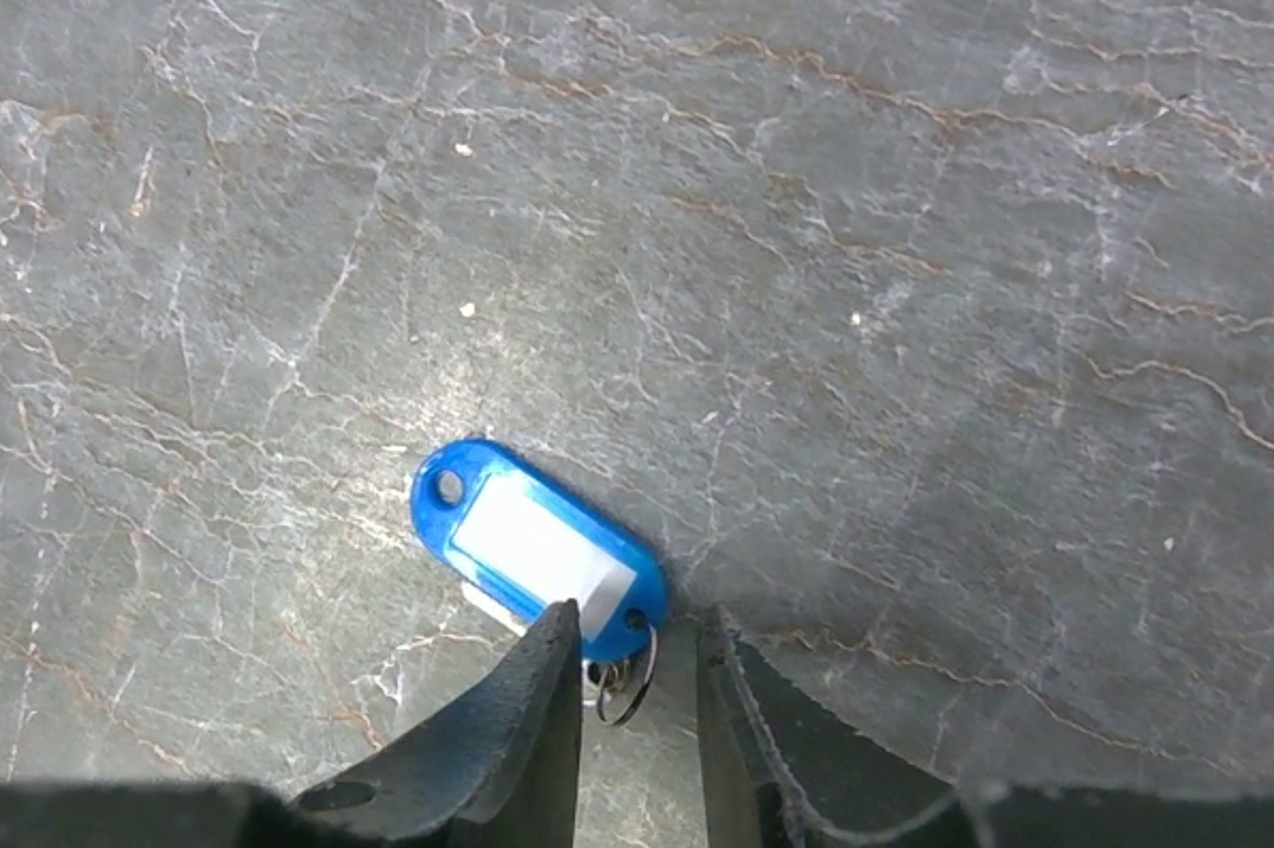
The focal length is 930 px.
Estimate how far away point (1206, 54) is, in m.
0.129
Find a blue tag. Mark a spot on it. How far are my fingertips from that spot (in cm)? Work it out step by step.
Where the fingertips would meet: pixel (637, 620), depth ≈ 15.0 cm
Blue tag: pixel (503, 524), depth ≈ 15.5 cm
Ahead = object depth − fingertip depth = 15.5 − 15.0 = 0.5 cm
Right of the fingertips ≈ -2.3 cm
Down from the fingertips ≈ -1.5 cm
Distance = √(ahead² + right² + down²) = √(0.5² + (-2.3)² + (-1.5)²) = 2.8 cm
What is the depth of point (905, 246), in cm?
14.0
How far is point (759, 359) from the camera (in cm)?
14.7
